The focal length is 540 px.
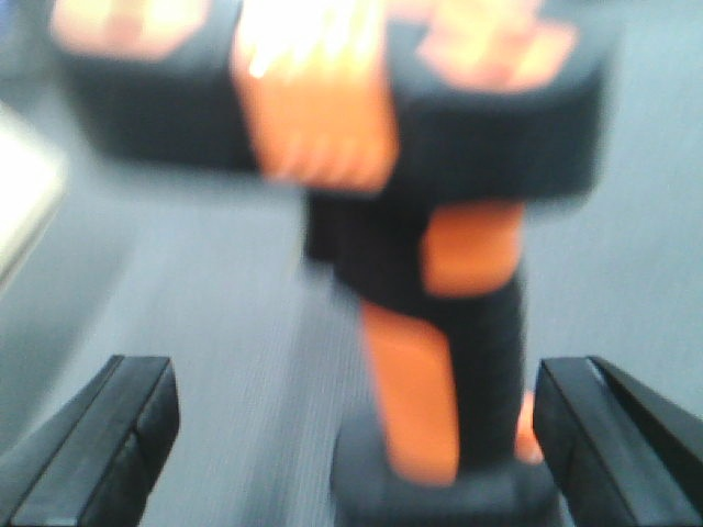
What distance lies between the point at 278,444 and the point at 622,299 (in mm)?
175

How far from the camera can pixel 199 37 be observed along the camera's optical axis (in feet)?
0.326

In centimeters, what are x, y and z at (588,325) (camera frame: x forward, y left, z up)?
(25.6, -10.9, -3.7)

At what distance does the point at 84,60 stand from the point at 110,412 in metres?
0.064

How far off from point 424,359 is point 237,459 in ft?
0.389

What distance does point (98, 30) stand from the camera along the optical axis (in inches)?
4.00

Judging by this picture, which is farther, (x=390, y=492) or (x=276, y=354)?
(x=276, y=354)

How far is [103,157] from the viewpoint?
0.112 m

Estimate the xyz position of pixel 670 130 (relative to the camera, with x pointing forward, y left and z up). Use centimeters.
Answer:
(38.8, -22.1, 8.2)

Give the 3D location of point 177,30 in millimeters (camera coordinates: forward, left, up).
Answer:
(100, 32, 39)

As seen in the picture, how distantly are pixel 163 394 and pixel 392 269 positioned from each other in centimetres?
6.0

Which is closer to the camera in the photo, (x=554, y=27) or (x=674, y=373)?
(x=554, y=27)

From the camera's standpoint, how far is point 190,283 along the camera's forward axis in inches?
13.38

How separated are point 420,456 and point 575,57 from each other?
139 mm

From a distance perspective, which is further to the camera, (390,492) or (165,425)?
(390,492)

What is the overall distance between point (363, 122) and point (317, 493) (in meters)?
0.163

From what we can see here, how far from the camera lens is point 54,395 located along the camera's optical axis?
0.920 feet

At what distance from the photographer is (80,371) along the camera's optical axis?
0.957 ft

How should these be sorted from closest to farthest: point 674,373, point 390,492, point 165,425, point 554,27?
1. point 554,27
2. point 165,425
3. point 390,492
4. point 674,373

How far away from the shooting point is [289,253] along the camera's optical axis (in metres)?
0.348

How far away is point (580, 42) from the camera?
8.0 centimetres

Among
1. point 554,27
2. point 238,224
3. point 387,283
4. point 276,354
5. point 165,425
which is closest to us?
point 554,27

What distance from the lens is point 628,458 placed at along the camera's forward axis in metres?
0.082
